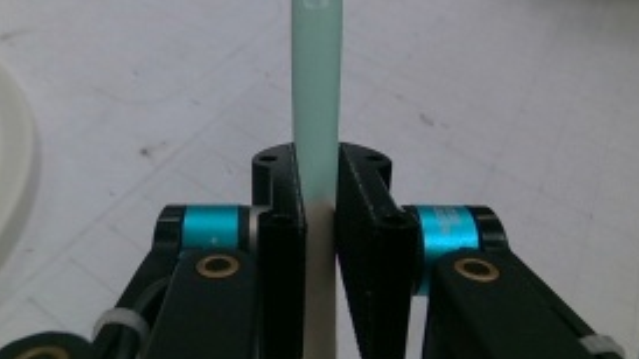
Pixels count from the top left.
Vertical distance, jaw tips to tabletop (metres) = 0.085
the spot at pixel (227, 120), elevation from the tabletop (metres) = 0.000
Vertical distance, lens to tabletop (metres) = 0.171
